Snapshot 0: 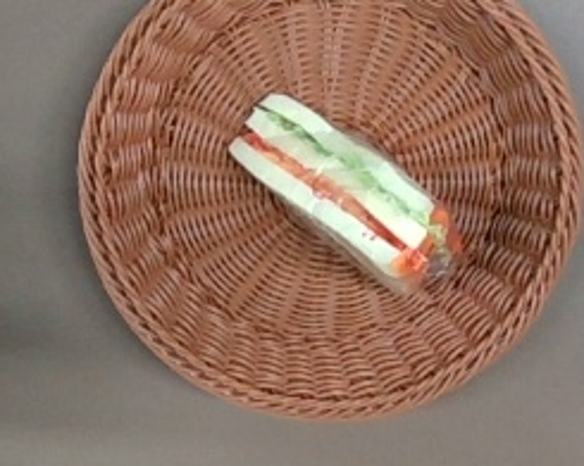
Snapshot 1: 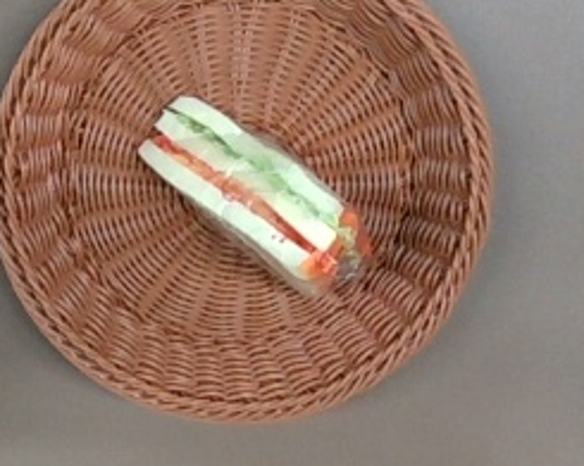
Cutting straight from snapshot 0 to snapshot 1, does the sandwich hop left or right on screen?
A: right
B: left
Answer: B
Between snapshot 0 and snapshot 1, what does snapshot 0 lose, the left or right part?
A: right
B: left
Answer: A
